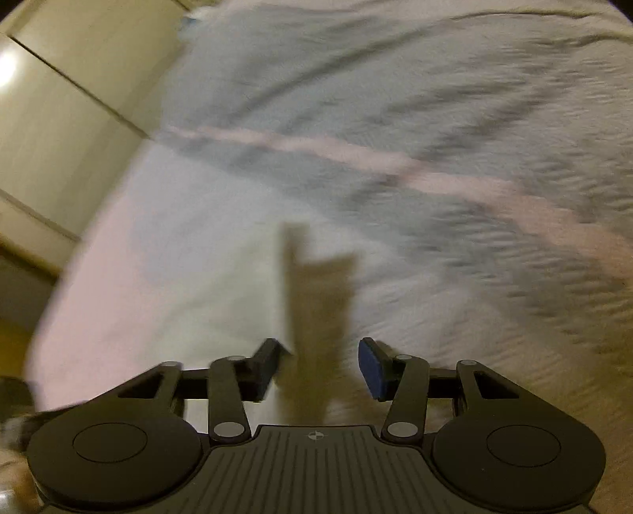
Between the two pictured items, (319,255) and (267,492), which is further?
(319,255)

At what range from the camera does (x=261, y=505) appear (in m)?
0.035

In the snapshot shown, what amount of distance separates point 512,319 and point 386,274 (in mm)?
76

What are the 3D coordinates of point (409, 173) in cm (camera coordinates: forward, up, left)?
(19.6, 5.9, -6.5)

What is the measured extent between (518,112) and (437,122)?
6.8 centimetres

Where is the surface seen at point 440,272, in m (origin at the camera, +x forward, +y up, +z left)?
(0.148, -0.008, -0.066)

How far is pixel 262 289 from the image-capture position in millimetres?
221

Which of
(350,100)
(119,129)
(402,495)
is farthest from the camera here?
(119,129)

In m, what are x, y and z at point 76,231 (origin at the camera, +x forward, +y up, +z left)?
(1.518, 0.197, 1.630)

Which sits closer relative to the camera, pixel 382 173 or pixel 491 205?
pixel 491 205

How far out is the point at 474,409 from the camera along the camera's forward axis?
0.057 meters

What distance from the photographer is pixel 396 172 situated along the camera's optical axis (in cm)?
20.3

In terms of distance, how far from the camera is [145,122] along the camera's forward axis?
59.43 inches

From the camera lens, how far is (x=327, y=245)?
0.205 m

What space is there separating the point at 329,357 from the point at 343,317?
0.025 metres

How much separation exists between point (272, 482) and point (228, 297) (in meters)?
0.210

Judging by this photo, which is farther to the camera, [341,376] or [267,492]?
[341,376]

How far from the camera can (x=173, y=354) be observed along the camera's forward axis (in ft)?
0.775

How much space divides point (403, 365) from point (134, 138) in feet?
6.615

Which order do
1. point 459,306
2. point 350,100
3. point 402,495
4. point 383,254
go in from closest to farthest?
point 402,495, point 459,306, point 383,254, point 350,100

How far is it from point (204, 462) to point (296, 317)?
14.4 centimetres

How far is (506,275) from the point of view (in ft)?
0.409

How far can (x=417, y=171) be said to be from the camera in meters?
0.192
